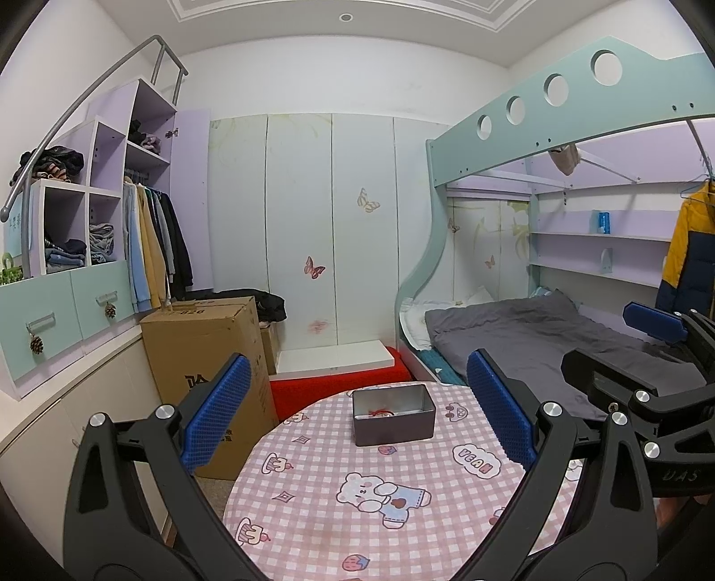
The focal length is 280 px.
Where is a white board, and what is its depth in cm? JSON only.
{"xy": [363, 140], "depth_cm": 157.2}
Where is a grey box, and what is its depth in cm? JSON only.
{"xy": [403, 404], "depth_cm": 51.6}
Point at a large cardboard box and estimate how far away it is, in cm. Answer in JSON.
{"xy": [190, 342], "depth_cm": 84.3}
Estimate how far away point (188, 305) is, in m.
1.047
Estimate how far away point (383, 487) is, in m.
0.321
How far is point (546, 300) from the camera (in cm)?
154.0
